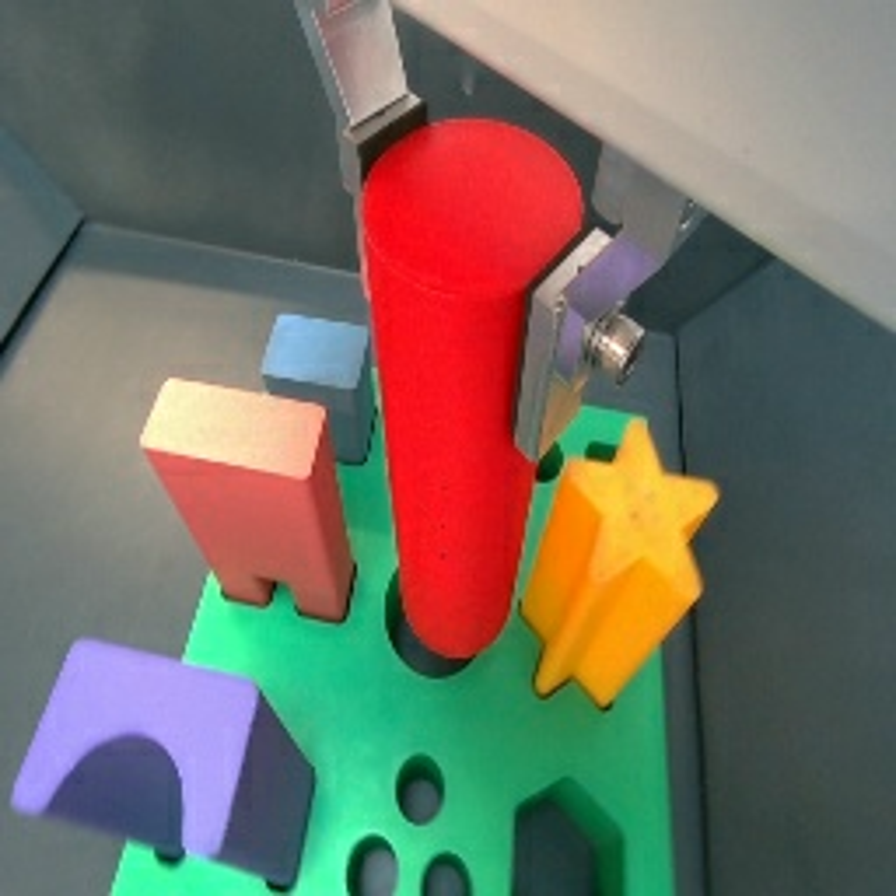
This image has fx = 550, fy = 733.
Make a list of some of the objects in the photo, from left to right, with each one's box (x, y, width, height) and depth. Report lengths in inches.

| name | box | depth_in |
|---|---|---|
| purple arch block | [10, 640, 305, 246] | 6.9 |
| green board with holes | [112, 434, 560, 462] | 10.7 |
| red rectangular block | [140, 378, 214, 242] | 7.6 |
| blue block | [262, 315, 112, 147] | 10.8 |
| yellow star block | [522, 420, 196, 287] | 7.0 |

